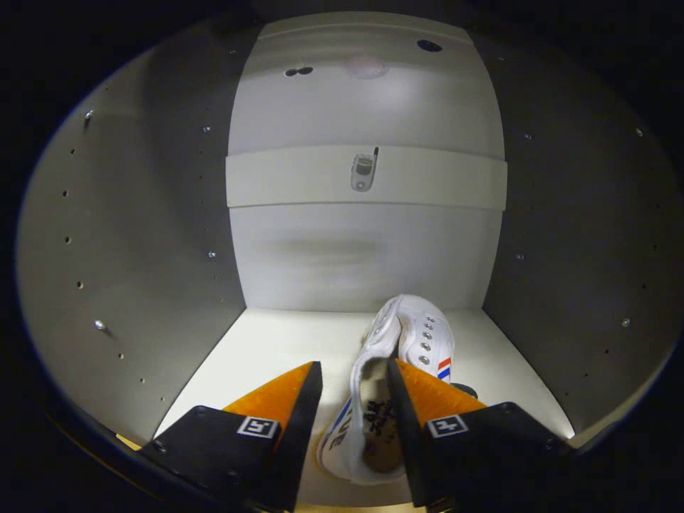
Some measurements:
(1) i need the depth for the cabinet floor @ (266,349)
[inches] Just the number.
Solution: 8.7
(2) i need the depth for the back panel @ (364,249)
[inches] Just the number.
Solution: 10.7
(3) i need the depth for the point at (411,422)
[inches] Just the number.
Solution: 2.7
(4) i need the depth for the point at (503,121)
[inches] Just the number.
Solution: 7.6
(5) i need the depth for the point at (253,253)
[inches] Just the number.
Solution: 11.1
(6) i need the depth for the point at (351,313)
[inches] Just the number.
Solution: 11.7
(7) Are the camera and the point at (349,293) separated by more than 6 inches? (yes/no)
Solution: Yes
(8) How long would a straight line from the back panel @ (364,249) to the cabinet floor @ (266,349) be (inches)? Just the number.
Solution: 6.7
